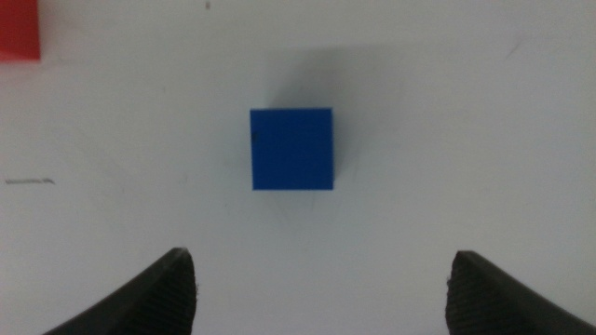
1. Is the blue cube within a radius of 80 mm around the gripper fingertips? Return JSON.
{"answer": false}
